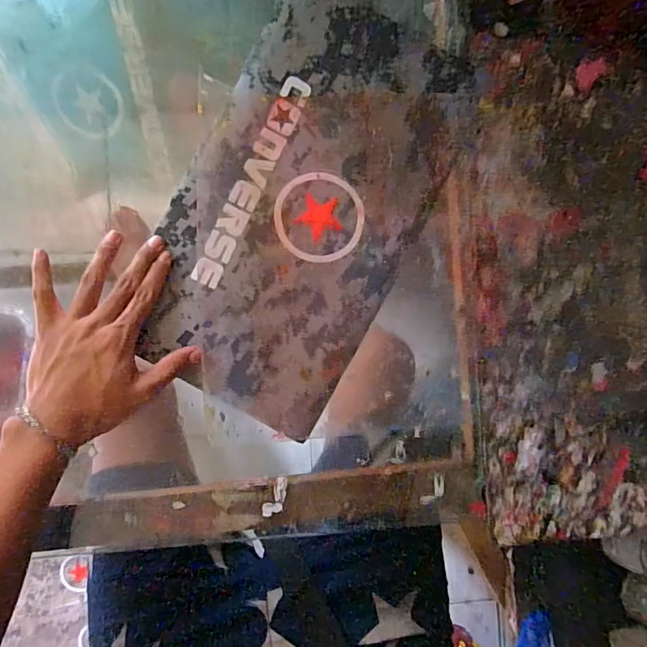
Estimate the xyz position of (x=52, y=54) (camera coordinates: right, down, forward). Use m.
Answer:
(-0.232, -0.228, 0.424)

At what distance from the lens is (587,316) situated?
18.11 inches

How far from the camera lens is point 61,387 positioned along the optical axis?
0.350 m

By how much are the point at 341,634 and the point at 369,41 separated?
0.539 m

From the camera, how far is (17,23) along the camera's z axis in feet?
1.360

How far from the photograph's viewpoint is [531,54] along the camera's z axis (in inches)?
18.86

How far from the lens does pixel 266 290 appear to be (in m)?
0.418

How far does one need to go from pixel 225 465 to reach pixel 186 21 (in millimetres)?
741

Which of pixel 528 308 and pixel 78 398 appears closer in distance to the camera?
pixel 78 398

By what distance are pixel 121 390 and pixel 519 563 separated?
872 millimetres

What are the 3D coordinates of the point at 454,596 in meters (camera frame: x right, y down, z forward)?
(0.293, 0.612, 1.056)

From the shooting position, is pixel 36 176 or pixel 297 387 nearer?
pixel 297 387

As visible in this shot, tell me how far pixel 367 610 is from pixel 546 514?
18.8cm

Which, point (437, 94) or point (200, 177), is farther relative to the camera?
point (437, 94)

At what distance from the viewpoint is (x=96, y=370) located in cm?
35.4

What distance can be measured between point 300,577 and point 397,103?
45.4 centimetres

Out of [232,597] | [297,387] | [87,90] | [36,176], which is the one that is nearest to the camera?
[297,387]

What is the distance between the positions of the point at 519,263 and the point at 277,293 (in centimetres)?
21.9

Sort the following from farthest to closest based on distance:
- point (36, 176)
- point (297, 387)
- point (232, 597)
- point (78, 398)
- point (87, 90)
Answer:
1. point (36, 176)
2. point (87, 90)
3. point (232, 597)
4. point (297, 387)
5. point (78, 398)

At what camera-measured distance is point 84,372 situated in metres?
0.353

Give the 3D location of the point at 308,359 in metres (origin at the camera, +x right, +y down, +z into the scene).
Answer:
(-0.013, 0.032, 0.415)

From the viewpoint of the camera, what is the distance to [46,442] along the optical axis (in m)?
0.333

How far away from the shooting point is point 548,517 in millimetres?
430
